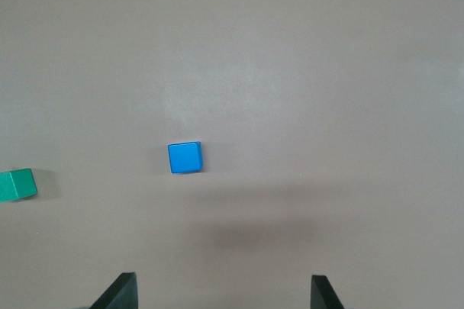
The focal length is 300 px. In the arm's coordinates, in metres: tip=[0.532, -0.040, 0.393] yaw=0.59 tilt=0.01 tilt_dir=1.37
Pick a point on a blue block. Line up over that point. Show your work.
Blue block: at (185, 157)
Where the gripper would land: (236, 182)
Error right in the picture ~ -0.086 m
Error up in the picture ~ 0.051 m
Picture right, in the arm's axes = (cos(yaw), sin(yaw)) = (cos(0.59), sin(0.59)) = (0.831, 0.556)
Picture up, in the arm's axes = (-sin(yaw), cos(yaw)) = (-0.556, 0.831)
Move = error right * picture right + error up * picture up = -0.086 * (0.831, 0.556) + 0.051 * (-0.556, 0.831) = (-0.100, -0.005) m
Goal = tip + move = (0.532, -0.040) + (-0.100, -0.005) = (0.432, -0.045) m
Length of the move = sqrt((-0.100)**2 + (-0.005)**2) = 0.100 m
Already lined up (within 0.02 m)? 0.100 >= 0.02, so no
